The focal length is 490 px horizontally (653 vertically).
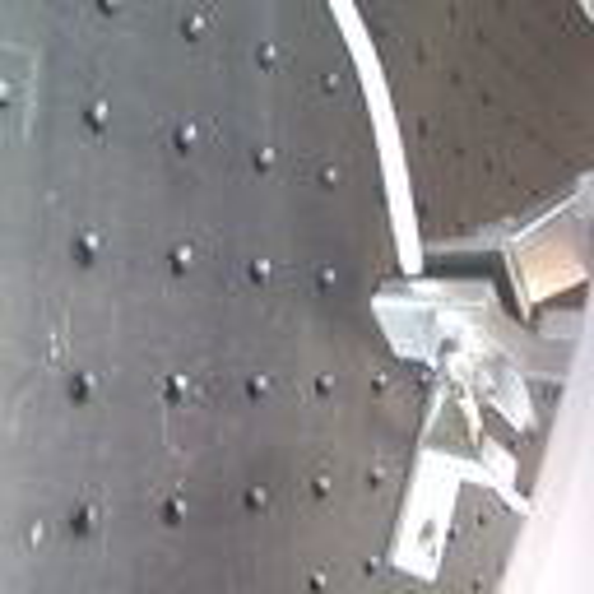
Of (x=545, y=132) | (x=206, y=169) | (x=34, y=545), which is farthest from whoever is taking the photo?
(x=545, y=132)

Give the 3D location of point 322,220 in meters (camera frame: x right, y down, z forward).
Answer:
(0.009, -0.020, 0.160)

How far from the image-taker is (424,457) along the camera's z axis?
0.597 feet

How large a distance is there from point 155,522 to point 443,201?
0.145 metres

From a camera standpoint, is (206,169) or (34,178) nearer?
(34,178)

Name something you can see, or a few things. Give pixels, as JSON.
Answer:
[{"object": "cable", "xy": [387, 146]}]

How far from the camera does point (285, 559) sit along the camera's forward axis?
0.148m

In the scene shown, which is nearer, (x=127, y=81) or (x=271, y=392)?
(x=127, y=81)

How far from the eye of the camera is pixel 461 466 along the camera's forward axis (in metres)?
0.172

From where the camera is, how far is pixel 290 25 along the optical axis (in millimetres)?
156

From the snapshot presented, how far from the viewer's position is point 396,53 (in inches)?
7.33

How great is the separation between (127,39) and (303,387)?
9.4 cm

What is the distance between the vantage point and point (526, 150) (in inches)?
9.80

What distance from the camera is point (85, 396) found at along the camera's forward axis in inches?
4.59

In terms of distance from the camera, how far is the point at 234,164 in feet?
0.465

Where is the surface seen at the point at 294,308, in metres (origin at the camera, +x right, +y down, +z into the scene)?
(0.000, 0.002, 0.153)

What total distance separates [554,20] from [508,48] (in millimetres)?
86

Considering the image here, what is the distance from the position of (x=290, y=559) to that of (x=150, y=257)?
0.082 meters
